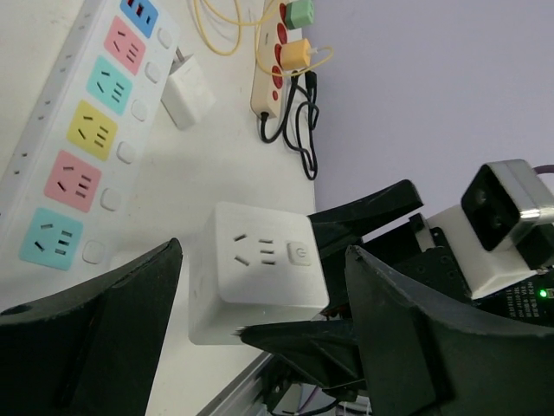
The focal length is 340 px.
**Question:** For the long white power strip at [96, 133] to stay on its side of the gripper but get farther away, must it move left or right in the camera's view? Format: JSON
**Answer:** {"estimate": "left"}

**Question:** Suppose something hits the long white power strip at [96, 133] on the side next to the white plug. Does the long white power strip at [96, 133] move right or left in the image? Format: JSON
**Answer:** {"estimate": "left"}

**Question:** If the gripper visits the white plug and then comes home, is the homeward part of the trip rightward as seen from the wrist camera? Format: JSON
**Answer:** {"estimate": "yes"}

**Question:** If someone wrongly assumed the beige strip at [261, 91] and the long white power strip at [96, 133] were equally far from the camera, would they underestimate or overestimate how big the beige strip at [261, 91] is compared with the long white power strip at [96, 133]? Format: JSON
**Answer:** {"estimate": "underestimate"}

